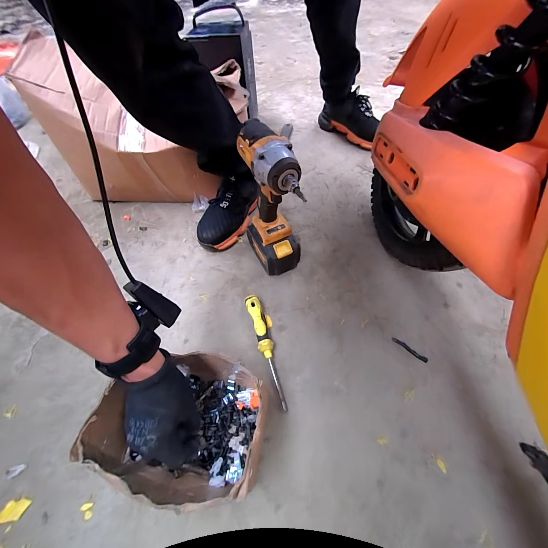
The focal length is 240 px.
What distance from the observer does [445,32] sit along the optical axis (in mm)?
301

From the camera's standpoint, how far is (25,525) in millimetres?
313

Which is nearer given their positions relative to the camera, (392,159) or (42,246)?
(42,246)

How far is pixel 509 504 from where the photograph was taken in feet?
0.997

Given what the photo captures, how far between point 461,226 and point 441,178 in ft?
0.184

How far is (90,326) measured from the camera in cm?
21.9

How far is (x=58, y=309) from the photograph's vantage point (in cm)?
20.3

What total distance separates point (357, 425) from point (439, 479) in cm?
11.4

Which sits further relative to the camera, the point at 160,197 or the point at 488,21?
the point at 160,197

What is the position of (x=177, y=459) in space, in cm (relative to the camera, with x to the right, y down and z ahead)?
(-11.7, 22.5, 28.8)

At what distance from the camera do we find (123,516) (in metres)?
0.312

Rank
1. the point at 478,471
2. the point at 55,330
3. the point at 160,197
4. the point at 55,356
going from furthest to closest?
the point at 160,197 → the point at 55,356 → the point at 478,471 → the point at 55,330

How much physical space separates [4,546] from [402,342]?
625 mm

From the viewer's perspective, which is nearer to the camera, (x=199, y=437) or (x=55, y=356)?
(x=199, y=437)

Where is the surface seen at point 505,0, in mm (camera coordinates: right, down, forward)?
(240, -284, 247)

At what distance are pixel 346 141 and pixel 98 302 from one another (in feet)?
2.800

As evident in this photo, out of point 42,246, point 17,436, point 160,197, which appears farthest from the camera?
point 160,197

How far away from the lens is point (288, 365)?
0.412 m

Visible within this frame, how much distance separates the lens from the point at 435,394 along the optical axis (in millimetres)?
375

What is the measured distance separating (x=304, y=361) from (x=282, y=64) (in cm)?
150.6

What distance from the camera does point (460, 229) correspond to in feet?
0.812

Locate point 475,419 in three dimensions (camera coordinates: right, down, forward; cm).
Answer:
(30.2, 21.9, 35.7)

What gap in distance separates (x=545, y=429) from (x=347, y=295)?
316 mm
